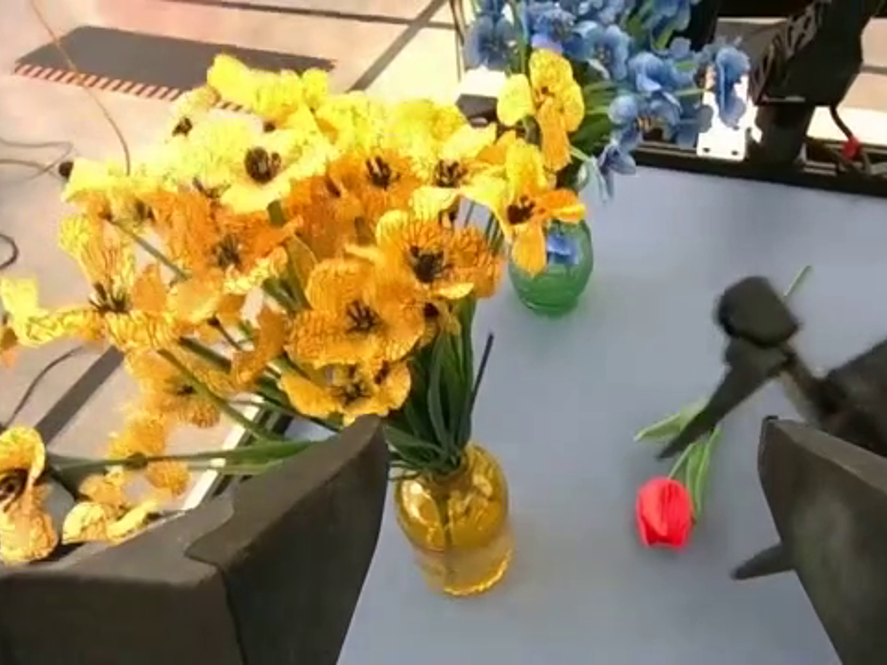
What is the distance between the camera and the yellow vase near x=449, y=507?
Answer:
31.2 cm
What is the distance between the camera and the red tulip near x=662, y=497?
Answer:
38.6 cm
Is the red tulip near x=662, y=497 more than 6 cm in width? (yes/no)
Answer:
no
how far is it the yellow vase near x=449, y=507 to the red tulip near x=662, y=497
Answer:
14.9 cm
